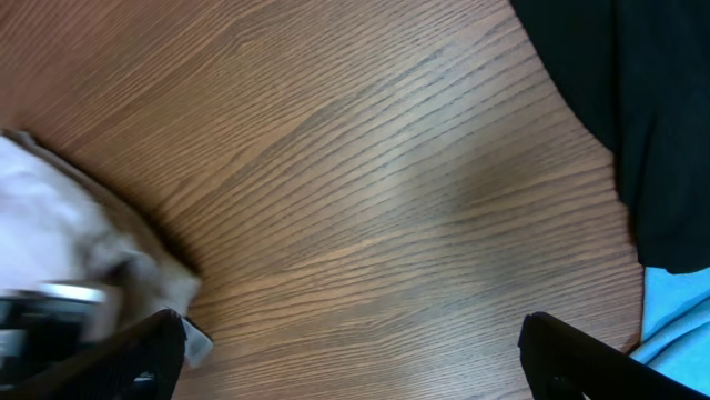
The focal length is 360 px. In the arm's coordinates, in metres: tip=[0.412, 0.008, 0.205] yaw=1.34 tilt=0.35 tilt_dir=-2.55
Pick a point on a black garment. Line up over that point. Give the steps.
Black garment: at (622, 48)
Spot straight below the gripper: (419, 192)
Error right in the picture: about 0.125 m
Error up in the picture: about 0.103 m
Picture right, in the arm's axes = (cos(yaw), sin(yaw)) = (cos(1.34), sin(1.34)) = (0.229, 0.973)
Picture up, in the arm's axes = (-sin(yaw), cos(yaw)) = (-0.973, 0.229)
Move = error right * picture right + error up * picture up = 0.125 * (0.229, 0.973) + 0.103 * (-0.973, 0.229) = (-0.072, 0.145) m
Target = tip + move = (0.412, 0.008) + (-0.072, 0.145) = (0.340, 0.153) m
Distance to move = sqrt((-0.072)^2 + 0.145^2) = 0.162 m
Lined up to begin with (within 0.02 m)? 0.162 >= 0.02, so no
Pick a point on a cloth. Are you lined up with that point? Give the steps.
Cloth: at (74, 235)
Spot straight below the gripper: (419, 192)
Error right in the picture: about -0.320 m
Error up in the picture: about -0.050 m
Picture right, in the arm's axes = (cos(yaw), sin(yaw)) = (cos(1.34), sin(1.34)) = (0.229, 0.973)
Picture up, in the arm's axes = (-sin(yaw), cos(yaw)) = (-0.973, 0.229)
Move = error right * picture right + error up * picture up = -0.320 * (0.229, 0.973) + (-0.050) * (-0.973, 0.229) = (-0.025, -0.323) m
Target = tip + move = (0.412, 0.008) + (-0.025, -0.323) = (0.387, -0.315) m
Distance to move = sqrt((-0.025)^2 + (-0.323)^2) = 0.324 m
Lined up (within 0.02 m)? 0.324 >= 0.02, so no
